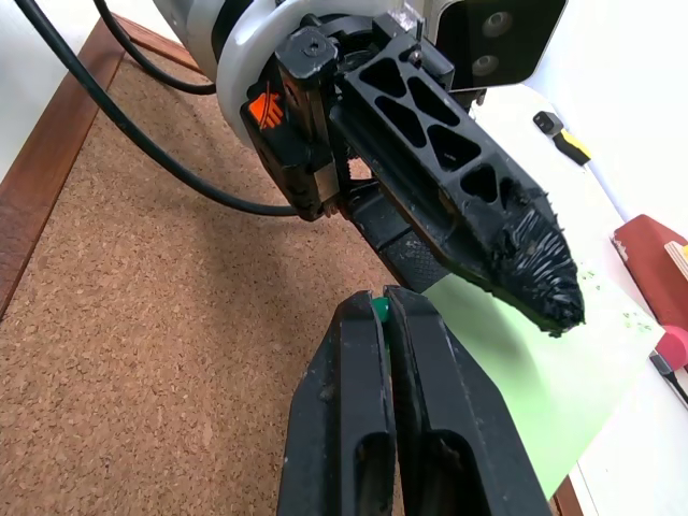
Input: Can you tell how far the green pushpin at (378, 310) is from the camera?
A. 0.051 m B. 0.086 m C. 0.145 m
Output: B
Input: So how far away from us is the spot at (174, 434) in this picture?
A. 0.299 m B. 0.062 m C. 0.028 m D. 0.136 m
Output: D
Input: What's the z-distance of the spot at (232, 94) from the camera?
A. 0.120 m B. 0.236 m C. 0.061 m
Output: A
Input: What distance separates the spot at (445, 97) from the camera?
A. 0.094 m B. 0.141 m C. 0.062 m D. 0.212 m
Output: A
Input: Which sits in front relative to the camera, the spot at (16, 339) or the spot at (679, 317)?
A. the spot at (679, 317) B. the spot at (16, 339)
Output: B
